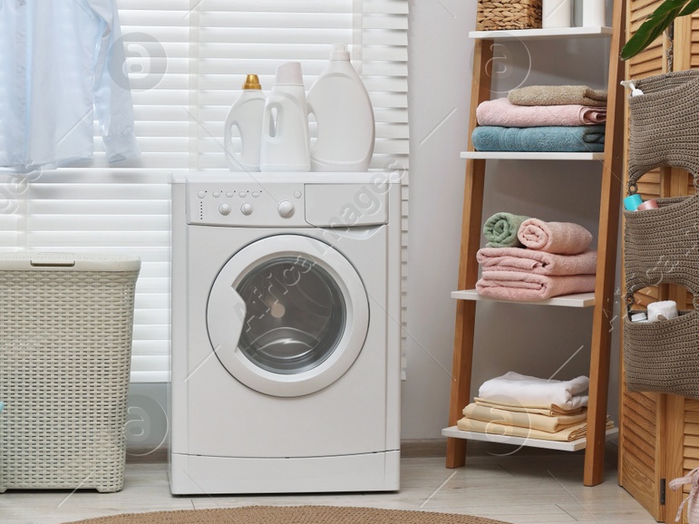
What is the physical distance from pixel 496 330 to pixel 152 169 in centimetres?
115

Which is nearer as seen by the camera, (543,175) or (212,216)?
(212,216)

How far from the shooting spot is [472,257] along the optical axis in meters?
3.46

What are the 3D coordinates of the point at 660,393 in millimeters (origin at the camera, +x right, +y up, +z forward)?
(733, -311, 2777)

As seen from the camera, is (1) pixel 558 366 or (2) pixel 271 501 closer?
(2) pixel 271 501

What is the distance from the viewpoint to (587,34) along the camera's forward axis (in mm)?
3245

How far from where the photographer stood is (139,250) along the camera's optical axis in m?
3.36

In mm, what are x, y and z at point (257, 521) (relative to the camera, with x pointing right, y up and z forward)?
(-213, -604, 2718)

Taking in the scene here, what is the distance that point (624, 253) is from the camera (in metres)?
2.87

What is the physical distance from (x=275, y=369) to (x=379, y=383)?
27 centimetres

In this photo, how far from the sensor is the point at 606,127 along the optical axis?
127 inches

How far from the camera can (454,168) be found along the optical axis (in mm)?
3560

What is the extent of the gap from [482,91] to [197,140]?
2.80ft

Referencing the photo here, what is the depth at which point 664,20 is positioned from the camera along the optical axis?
6.89ft

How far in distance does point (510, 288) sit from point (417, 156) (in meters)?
0.56

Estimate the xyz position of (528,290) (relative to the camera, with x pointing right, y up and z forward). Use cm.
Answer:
(49, -8, 320)

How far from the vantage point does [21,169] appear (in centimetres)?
319

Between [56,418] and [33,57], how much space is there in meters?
0.97

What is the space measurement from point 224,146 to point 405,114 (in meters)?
0.56

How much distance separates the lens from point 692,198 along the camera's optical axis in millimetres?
2640
